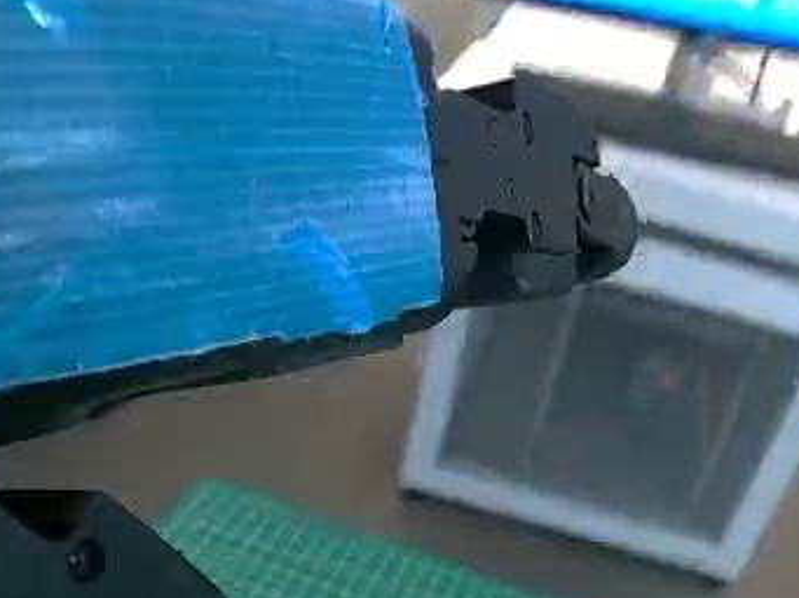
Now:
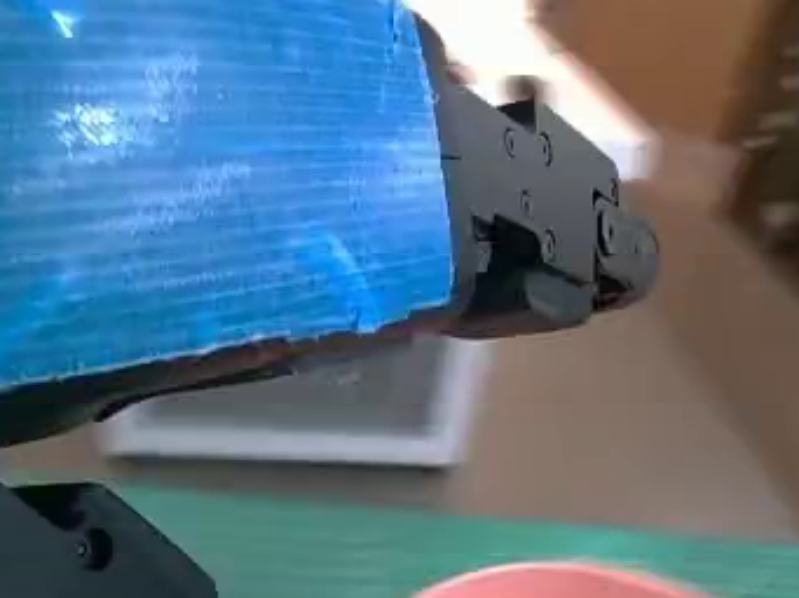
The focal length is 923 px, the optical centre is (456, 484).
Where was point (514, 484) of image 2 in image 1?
out of view
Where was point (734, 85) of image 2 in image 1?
out of view
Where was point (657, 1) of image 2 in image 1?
out of view
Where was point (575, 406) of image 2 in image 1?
out of view
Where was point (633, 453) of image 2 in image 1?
out of view
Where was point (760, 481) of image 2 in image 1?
out of view
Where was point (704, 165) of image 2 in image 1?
out of view
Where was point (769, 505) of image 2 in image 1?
out of view
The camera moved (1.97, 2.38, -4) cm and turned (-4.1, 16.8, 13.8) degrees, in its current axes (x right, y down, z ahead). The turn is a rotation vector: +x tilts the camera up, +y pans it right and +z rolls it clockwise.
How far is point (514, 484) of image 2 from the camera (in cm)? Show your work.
Same point in image 1: out of view, so can't triangulate
Depth ~ 185.5 cm
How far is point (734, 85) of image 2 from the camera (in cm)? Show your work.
Same point in image 1: out of view, so can't triangulate
Depth ~ 325.3 cm
